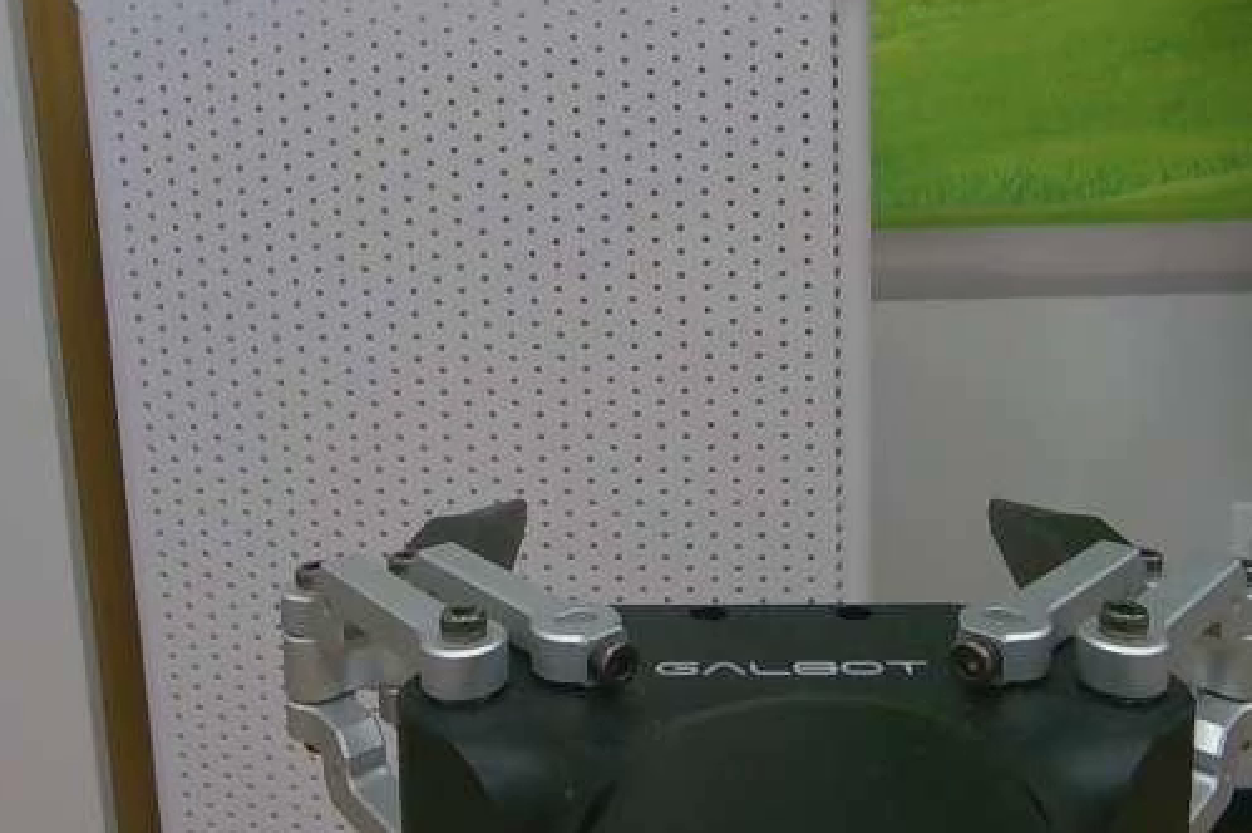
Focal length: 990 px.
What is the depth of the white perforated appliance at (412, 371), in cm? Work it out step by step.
True size ≈ 53.5 cm
Endpoints: (117, 387), (864, 349)
Size in the image = √((864 − 117)² + (387 − 349)²) = 748 px
Distance from the camera = focal length × true size / size in the image = 990 × 53.5 / 748 = 70.8 cm
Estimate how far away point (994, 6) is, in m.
1.12
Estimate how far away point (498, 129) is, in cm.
66.1
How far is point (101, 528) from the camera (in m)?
0.77
